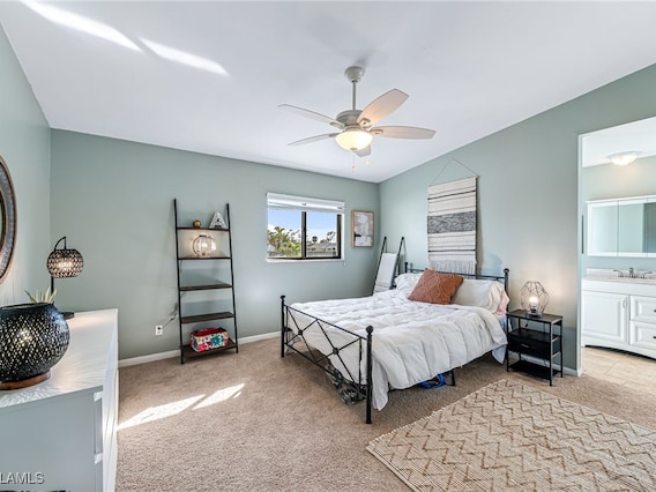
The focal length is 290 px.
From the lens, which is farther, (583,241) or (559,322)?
(583,241)

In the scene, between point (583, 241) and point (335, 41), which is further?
point (583, 241)

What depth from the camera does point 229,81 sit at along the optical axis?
238 centimetres

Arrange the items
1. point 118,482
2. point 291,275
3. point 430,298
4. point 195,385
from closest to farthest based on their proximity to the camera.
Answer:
point 118,482 < point 195,385 < point 430,298 < point 291,275

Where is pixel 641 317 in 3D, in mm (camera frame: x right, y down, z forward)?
(3639, 823, 3338)

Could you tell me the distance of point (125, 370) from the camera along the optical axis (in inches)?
130

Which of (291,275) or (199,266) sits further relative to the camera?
(291,275)

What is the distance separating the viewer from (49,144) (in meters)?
3.02

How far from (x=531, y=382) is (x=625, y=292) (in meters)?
1.85

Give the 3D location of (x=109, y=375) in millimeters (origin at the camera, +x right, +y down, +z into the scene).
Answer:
(-1126, 670, 1546)

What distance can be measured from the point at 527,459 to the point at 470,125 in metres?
3.19

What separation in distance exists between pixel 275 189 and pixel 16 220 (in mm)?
2856

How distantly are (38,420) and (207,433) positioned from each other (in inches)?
51.7

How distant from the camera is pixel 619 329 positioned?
3496mm

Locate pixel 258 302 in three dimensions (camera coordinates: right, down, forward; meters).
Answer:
(-0.99, 0.80, 4.25)

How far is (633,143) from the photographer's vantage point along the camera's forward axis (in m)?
3.25

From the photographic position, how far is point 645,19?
1.98 meters

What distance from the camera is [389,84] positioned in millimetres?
2475

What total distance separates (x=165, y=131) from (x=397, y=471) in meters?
3.67

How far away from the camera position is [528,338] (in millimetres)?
2978

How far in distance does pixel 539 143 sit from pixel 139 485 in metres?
4.52

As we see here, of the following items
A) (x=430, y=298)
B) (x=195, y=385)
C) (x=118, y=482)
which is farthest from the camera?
(x=430, y=298)

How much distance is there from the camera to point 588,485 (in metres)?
1.62
